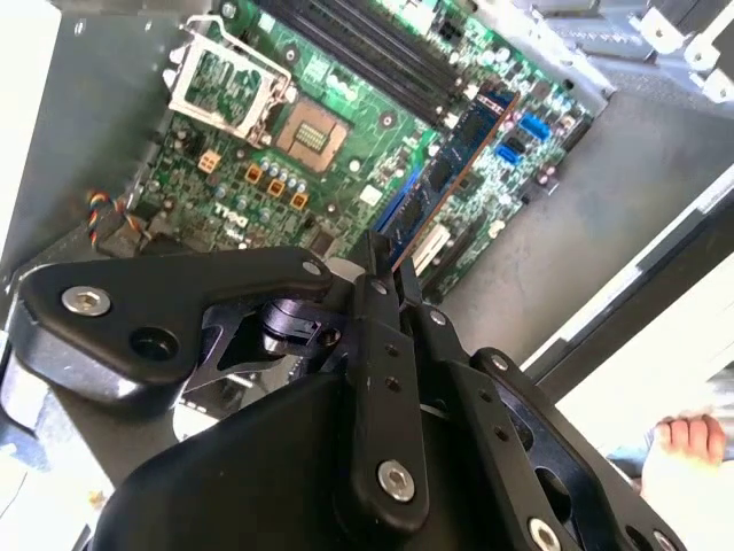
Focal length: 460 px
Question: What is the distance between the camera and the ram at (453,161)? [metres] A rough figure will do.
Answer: 0.14

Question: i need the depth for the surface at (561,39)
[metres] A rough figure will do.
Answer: 0.28

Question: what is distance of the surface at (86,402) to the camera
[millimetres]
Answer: 67

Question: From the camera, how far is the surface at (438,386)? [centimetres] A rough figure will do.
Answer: 10

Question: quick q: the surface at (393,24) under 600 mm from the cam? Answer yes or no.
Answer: Yes

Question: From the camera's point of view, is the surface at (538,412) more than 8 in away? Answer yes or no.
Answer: No

